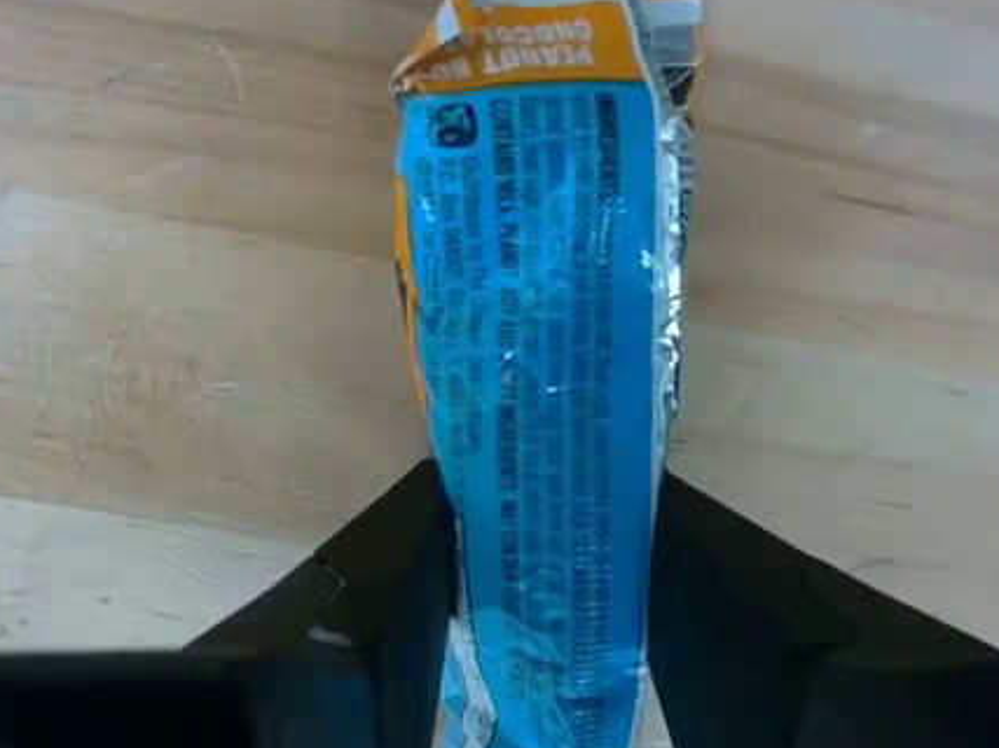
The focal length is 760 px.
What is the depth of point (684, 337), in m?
0.105
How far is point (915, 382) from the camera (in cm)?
10.9
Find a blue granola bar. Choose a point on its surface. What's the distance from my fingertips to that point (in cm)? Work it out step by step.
Where the fingertips would meet: at (540, 492), depth ~ 11.0 cm
Blue granola bar: at (548, 284), depth ~ 7.9 cm
Ahead = object depth - fingertip depth = 7.9 - 11.0 = -3.1 cm
Right of the fingertips ~ -0.2 cm
Down from the fingertips ~ -2.7 cm
Distance = sqrt(ahead**2 + right**2 + down**2) = sqrt((-3.1)**2 + (-0.2)**2 + (-2.7)**2) = 4.1 cm
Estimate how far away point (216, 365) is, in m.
0.103
